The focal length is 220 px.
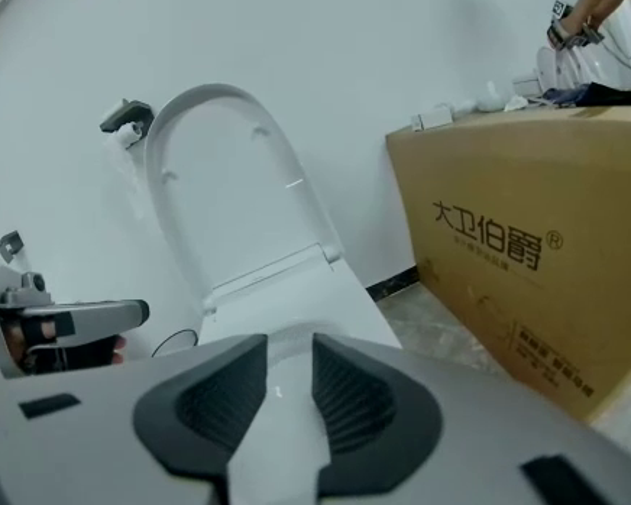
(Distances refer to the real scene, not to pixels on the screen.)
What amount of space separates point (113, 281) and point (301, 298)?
94.9 cm

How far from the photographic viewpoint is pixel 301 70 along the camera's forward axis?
574mm

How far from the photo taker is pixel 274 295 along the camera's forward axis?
48.7 cm

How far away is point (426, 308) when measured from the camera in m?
0.850

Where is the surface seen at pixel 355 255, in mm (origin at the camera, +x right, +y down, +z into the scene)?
(160, 13, 881)

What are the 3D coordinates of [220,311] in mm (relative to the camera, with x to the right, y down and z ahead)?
(-223, 147, 488)

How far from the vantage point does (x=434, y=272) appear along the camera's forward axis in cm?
79.1

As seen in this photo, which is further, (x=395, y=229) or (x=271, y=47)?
(x=395, y=229)

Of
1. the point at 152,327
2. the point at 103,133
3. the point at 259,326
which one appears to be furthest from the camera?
the point at 152,327

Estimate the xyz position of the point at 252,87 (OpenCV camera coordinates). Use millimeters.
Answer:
(-192, -535, 572)

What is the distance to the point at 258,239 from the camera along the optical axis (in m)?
0.522

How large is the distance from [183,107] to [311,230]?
456mm

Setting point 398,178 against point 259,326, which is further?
point 398,178

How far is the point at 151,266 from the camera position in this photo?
768 millimetres

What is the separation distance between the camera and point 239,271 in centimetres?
53.1

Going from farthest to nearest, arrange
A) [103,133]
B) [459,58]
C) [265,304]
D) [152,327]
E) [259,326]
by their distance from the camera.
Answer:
[152,327] → [459,58] → [103,133] → [265,304] → [259,326]

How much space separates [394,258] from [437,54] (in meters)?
0.844

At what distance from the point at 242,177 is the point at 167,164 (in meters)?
0.201

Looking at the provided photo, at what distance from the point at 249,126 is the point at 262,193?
16.9 cm

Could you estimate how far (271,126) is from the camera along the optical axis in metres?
0.450

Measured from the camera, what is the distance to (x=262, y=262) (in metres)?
0.535

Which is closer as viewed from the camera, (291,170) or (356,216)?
(291,170)

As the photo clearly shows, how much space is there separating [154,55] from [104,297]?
1102mm
